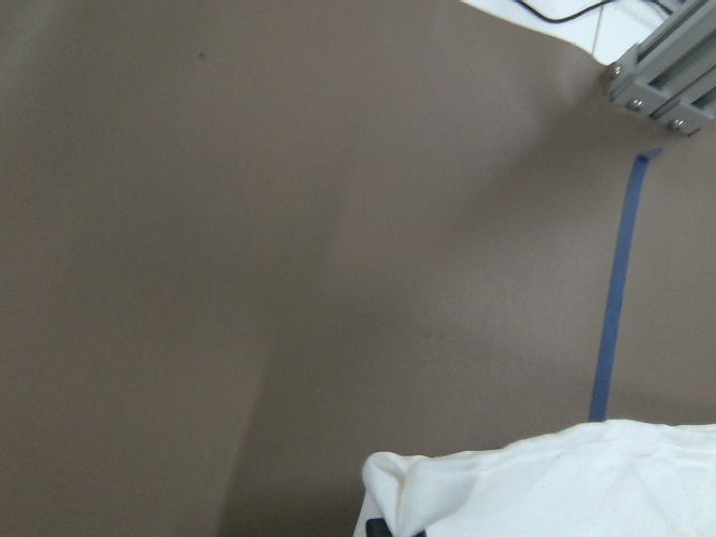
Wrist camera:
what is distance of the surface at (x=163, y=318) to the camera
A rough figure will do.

26 cm

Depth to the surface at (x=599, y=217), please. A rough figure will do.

35 cm

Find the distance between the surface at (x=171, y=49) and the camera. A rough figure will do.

32 cm

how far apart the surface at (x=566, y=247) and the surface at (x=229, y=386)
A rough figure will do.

23 cm

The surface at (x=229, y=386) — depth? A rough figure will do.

26 cm

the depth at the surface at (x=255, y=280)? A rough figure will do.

28 cm

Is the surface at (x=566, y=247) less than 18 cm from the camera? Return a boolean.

false

